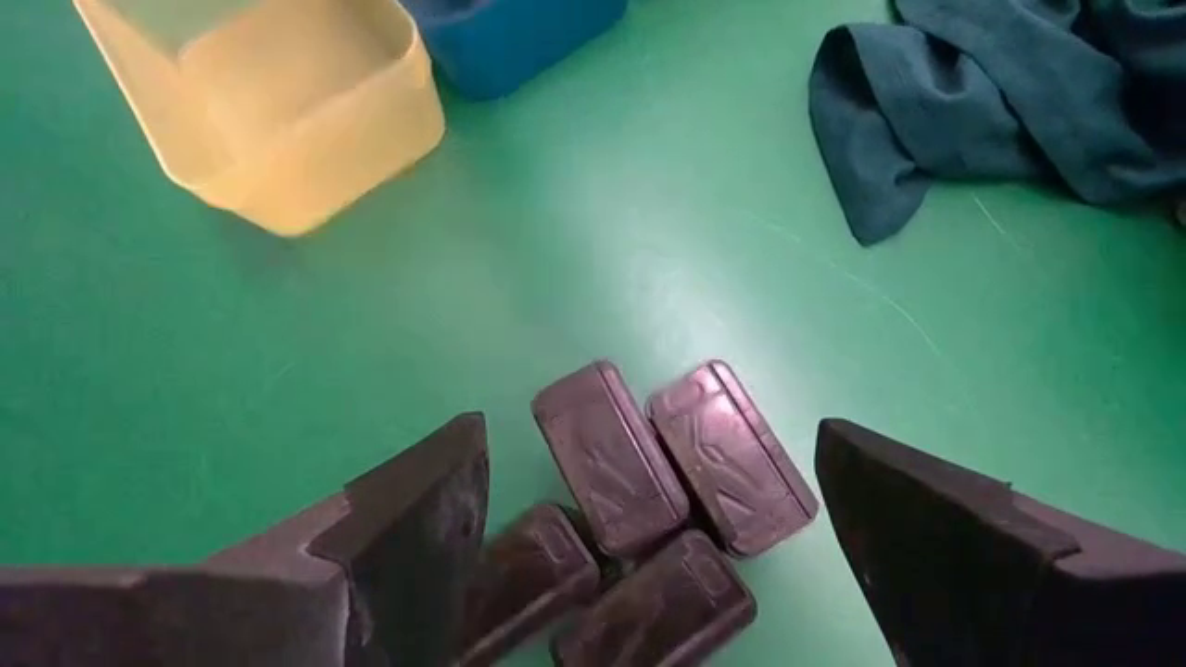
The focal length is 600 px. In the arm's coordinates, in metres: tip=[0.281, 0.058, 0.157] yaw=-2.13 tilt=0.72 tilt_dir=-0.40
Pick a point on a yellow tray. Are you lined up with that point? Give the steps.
Yellow tray: at (278, 89)
Where the gripper would land if it went straight down: (667, 487)
Gap right in the picture ≈ -0.221 m
Gap up in the picture ≈ 0.238 m
Picture right, in the arm's axes = (cos(yaw), sin(yaw)) = (cos(-2.13), sin(-2.13)) = (-0.531, -0.848)
Picture up, in the arm's axes = (-sin(yaw), cos(yaw)) = (0.848, -0.531)
Move = gap right · picture right + gap up · picture up = -0.221 · (-0.531, -0.848) + 0.238 · (0.848, -0.531) = (0.319, 0.061) m
New position = tip + move = (0.281, 0.058) + (0.319, 0.061) = (0.600, 0.119) m
Length of the move = √(0.319² + 0.061²) = 0.325 m
Lined up (within 0.02 m)? 0.325 ≥ 0.02, so no
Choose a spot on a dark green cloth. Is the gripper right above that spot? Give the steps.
Dark green cloth: at (1007, 89)
Where the gripper would land if it went straight down: (667, 487)
Gap right in the picture ≈ 0.157 m
Gap up in the picture ≈ 0.177 m
Picture right, in the arm's axes = (cos(yaw), sin(yaw)) = (cos(-2.13), sin(-2.13)) = (-0.531, -0.848)
Picture up, in the arm's axes = (-sin(yaw), cos(yaw)) = (0.848, -0.531)
Move = gap right · picture right + gap up · picture up = 0.157 · (-0.531, -0.848) + 0.177 · (0.848, -0.531) = (0.067, -0.227) m
New position = tip + move = (0.281, 0.058) + (0.067, -0.227) = (0.348, -0.169) m
Length of the move = √(0.067² + (-0.227)²) = 0.237 m
Lined up (within 0.02 m)? 0.237 ≥ 0.02, so no
